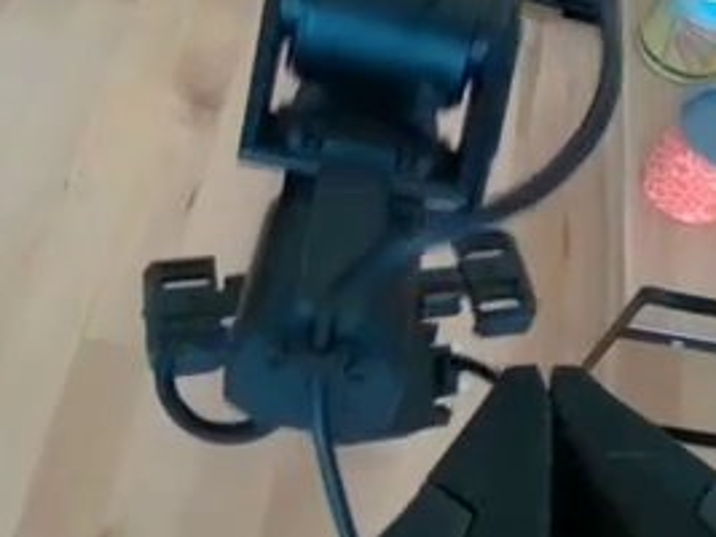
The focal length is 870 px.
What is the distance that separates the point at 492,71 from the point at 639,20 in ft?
1.240

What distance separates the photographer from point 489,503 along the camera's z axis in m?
0.067

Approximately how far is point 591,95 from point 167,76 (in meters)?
0.366

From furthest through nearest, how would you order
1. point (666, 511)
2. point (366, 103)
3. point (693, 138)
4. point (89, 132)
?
point (89, 132)
point (693, 138)
point (366, 103)
point (666, 511)

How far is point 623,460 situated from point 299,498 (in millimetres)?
506

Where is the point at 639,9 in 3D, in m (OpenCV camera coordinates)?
(0.206, -0.188, 0.610)

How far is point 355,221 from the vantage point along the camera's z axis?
11.05 inches

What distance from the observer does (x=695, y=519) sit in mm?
64

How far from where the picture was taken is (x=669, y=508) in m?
0.066

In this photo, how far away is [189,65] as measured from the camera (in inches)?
28.50

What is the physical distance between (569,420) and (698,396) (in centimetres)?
59.5

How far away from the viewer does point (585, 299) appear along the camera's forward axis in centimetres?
65.9

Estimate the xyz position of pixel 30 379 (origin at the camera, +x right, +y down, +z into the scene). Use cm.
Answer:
(-20.8, 7.1, 58.0)

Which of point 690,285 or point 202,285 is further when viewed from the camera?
point 690,285

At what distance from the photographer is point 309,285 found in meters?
0.268

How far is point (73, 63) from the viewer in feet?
2.333

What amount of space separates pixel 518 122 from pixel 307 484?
360 mm

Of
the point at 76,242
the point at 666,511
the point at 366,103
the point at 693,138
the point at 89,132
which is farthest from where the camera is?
the point at 89,132

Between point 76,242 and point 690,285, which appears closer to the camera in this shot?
point 690,285

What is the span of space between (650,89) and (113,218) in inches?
15.37

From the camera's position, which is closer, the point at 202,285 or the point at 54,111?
the point at 202,285

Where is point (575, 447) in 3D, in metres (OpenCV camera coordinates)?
(0.021, 0.017, 0.081)

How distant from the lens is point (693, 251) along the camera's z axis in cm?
50.9
